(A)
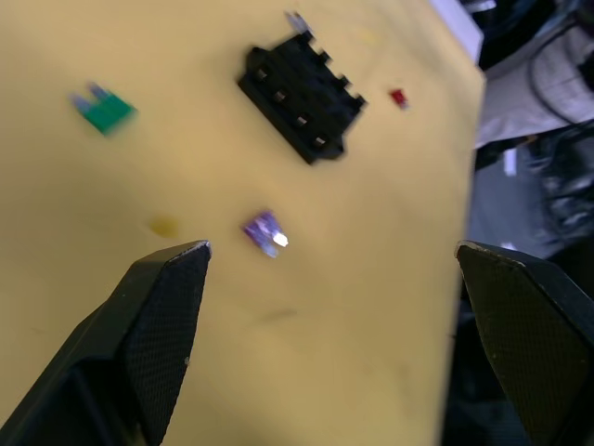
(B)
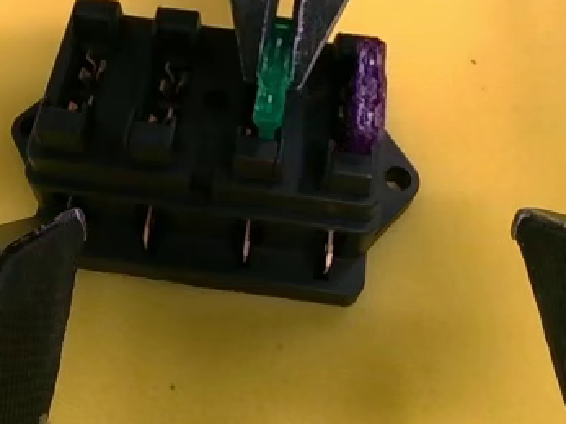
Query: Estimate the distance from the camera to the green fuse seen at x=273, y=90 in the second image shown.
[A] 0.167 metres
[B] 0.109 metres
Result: B
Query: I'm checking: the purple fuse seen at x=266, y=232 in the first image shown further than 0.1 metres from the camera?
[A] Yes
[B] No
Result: A
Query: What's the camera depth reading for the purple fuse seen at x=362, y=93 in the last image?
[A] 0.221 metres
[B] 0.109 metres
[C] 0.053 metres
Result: B
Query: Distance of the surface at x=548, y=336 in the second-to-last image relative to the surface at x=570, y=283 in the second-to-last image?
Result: 0.012 metres
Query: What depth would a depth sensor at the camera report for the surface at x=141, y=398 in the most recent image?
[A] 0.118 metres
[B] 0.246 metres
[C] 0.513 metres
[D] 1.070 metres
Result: A
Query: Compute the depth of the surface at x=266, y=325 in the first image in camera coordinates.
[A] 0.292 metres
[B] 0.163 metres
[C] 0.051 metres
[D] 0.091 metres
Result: B
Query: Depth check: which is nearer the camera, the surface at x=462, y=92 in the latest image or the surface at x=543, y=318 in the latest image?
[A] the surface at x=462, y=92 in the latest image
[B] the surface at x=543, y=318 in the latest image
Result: B
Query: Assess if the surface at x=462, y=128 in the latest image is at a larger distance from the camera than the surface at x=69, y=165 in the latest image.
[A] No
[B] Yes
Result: B
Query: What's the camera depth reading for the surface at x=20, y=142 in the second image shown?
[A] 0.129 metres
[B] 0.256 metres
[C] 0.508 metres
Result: A
